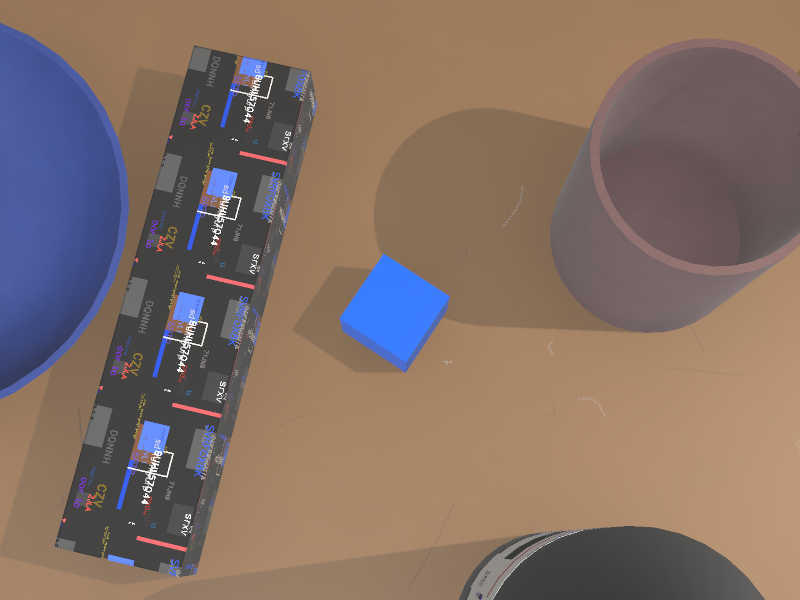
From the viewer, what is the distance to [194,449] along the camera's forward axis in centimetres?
47.2

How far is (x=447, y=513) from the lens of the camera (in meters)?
0.508

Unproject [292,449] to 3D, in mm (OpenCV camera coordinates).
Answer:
(-43, 60, 513)

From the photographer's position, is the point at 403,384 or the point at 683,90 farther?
the point at 403,384

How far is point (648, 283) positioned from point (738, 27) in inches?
6.46

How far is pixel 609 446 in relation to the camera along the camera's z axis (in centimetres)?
51.3

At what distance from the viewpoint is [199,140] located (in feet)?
1.622

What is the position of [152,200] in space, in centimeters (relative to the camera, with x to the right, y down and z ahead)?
(-9.5, -3.8, 49.0)

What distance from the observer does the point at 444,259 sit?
0.527 metres

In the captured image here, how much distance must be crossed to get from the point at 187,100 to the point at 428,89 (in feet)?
0.344

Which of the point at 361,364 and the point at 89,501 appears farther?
the point at 361,364

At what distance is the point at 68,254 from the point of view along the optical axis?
0.518 m

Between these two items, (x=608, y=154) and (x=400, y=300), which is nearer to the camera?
(x=400, y=300)

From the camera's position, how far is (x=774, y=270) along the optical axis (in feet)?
1.726

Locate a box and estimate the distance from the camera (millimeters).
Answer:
(190,315), 482 millimeters

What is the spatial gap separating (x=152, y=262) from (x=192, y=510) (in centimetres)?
9.5

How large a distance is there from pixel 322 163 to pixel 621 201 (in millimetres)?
125

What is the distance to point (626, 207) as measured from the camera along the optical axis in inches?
20.75
